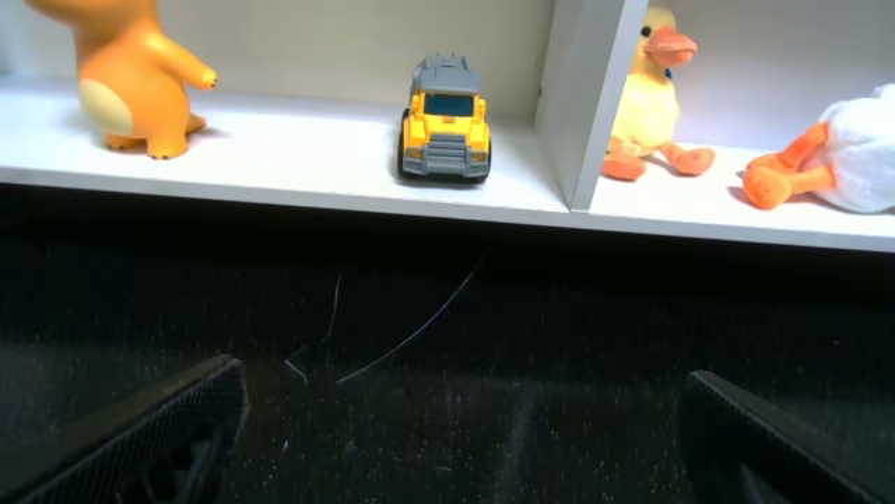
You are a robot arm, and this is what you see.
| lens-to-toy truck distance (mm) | 281 |
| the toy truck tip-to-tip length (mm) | 82 |
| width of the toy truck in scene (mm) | 55 |
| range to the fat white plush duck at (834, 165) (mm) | 309 |
